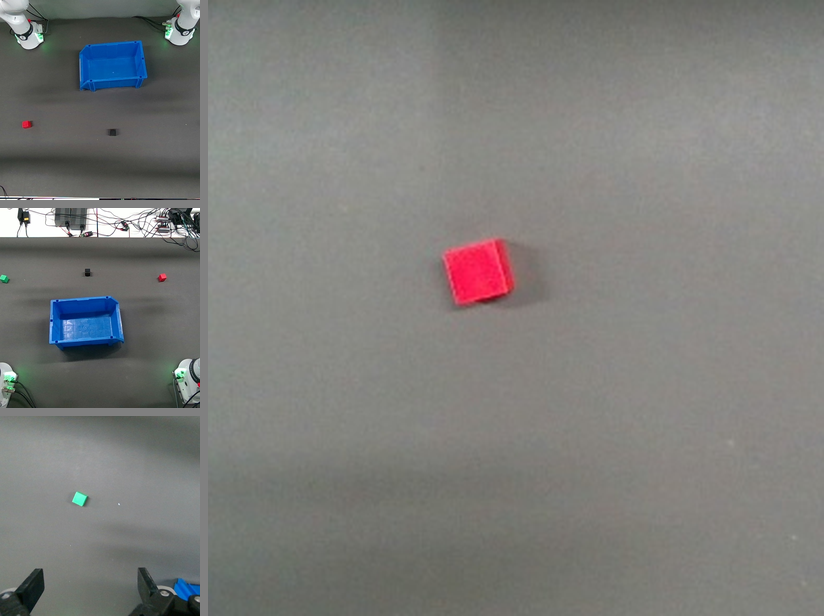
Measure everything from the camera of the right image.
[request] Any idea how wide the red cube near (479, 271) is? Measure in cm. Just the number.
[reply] 4.4
